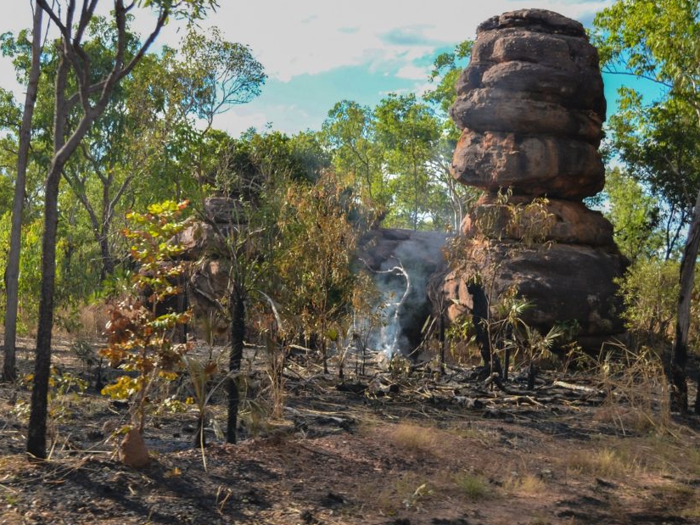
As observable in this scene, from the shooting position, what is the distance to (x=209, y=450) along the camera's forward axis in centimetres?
885

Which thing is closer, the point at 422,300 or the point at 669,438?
the point at 669,438

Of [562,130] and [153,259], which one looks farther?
[562,130]

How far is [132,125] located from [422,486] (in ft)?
76.7

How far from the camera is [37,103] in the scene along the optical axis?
98.9ft

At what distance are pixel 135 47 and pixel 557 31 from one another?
48.5 ft

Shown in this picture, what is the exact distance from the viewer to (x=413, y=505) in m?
8.21

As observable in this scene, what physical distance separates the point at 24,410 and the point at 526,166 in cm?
1830

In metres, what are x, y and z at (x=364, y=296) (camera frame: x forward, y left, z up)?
(17.17, -0.29, -0.70)

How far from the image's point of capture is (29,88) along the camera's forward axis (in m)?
13.9

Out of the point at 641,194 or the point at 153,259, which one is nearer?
the point at 153,259

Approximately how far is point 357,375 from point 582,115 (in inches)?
510

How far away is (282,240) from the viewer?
15238 millimetres

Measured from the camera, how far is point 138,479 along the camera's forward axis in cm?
753

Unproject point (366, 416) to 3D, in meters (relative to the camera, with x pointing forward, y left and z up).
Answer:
(12.64, -0.24, -2.32)

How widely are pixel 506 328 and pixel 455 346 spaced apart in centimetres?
247

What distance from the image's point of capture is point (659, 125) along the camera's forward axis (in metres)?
25.6

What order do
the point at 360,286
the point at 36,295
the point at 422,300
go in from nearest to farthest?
1. the point at 360,286
2. the point at 36,295
3. the point at 422,300

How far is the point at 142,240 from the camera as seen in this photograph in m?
8.17

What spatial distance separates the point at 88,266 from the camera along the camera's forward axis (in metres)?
32.7

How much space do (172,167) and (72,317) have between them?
6.73 m

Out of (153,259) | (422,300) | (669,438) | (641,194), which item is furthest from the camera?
(641,194)

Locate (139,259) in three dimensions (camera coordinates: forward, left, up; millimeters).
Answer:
(8082, 2070, 25)
